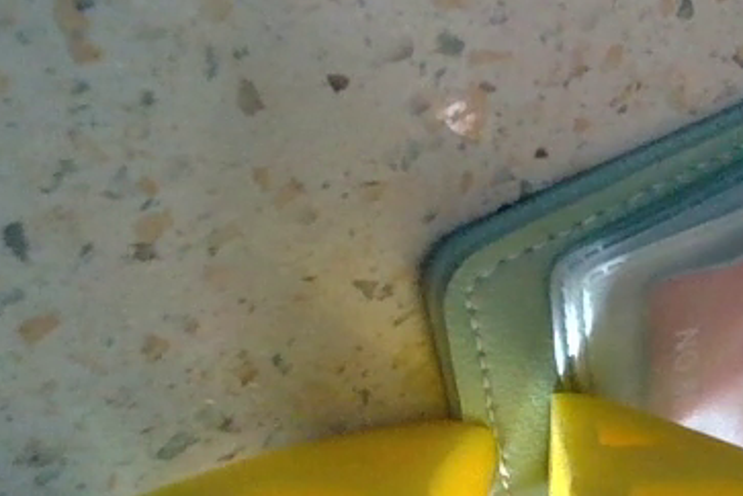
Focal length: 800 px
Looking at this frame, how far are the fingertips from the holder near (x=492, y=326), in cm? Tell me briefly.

Distance from the fingertips to the holder near (x=492, y=326): 2.1 cm.

